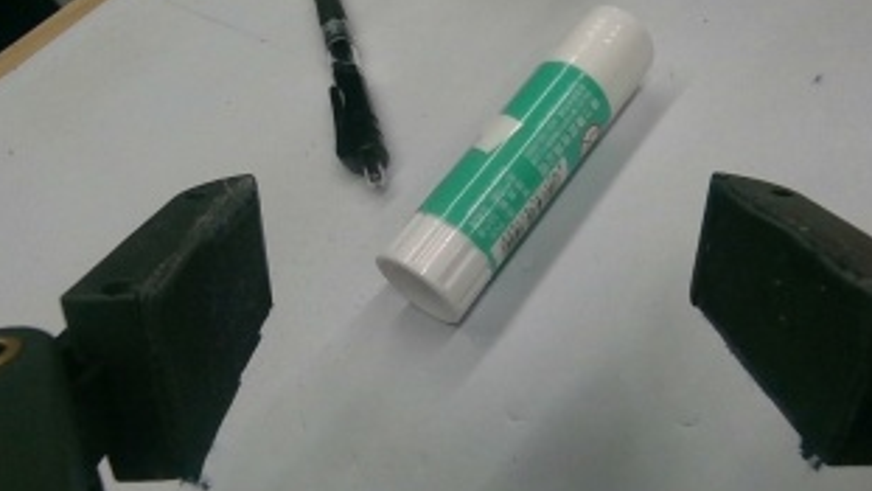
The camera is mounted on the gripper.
For the green-and-white glue stick, the width is 25 mm.
Lengthwise, the green-and-white glue stick comes in at around 98 mm.
In the comparison between the black pen and the green-and-white glue stick, the closer to the camera is the green-and-white glue stick.
